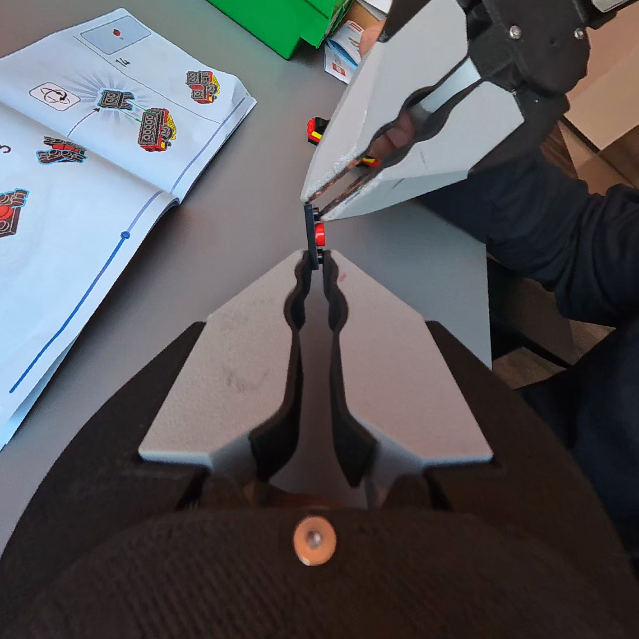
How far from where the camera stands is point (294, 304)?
103mm

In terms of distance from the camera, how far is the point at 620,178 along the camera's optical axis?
400.5cm

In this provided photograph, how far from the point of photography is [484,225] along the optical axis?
0.335m

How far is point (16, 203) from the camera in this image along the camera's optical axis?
0.127 meters

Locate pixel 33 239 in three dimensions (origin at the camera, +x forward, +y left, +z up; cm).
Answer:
(12.7, 10.2, 3.0)

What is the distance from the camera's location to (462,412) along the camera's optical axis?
0.074 metres

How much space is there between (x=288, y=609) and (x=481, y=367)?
0.059 meters

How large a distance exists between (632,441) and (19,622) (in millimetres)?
306

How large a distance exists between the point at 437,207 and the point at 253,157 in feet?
0.590

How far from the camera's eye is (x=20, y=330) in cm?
12.1

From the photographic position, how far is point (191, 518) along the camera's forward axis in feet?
0.180

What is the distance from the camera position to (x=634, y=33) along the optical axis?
3460 mm

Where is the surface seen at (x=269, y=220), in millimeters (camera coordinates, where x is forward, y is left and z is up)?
(216, 30, 62)

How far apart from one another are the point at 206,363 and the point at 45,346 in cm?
7.6

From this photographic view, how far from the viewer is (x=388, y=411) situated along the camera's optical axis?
7.4 centimetres

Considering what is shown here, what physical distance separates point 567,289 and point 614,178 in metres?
4.988

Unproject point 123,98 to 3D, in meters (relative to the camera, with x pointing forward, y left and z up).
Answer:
(0.194, 0.110, 0.126)

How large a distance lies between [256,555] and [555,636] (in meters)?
0.037
